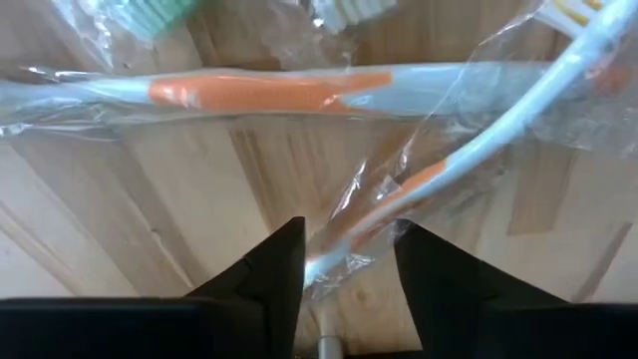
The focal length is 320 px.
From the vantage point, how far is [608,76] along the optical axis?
0.08m

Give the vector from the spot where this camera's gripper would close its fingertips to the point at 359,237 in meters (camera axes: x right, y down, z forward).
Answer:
(0.003, 0.000, 0.005)

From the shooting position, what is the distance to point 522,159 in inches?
3.93

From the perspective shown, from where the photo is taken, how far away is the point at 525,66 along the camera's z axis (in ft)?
0.26

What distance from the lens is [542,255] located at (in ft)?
0.41

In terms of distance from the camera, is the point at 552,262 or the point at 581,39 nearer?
the point at 581,39

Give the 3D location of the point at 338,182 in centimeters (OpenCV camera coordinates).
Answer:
(0.5, 0.0, 10.2)

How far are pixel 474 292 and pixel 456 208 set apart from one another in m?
0.06

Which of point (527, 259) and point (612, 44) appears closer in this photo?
point (612, 44)

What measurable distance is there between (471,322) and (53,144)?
0.400 feet

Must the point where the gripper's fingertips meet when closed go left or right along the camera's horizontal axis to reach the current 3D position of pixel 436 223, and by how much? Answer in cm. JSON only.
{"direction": "right", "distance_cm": 3.1}

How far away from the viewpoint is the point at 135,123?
0.09 m

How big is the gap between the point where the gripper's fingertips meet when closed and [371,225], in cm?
0.8

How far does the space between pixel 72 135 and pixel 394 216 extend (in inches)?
4.02

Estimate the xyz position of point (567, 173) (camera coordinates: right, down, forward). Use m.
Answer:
(0.080, -0.003, 0.103)

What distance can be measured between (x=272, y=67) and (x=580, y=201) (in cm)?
11.2

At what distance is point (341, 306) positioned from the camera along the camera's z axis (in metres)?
0.15

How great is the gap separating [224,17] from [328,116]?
34mm

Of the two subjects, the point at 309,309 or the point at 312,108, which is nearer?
the point at 312,108

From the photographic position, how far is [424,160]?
0.09m

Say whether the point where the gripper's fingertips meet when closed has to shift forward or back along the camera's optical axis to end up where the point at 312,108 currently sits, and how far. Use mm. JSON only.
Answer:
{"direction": "back", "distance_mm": 29}

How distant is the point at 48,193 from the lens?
109 mm

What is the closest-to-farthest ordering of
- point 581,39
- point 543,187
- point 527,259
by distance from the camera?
1. point 581,39
2. point 543,187
3. point 527,259

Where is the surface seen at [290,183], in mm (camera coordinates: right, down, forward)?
(-10, 0, 105)

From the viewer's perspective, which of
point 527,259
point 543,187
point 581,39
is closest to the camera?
point 581,39

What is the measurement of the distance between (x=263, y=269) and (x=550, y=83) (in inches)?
3.14

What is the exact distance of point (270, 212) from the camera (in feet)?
0.37
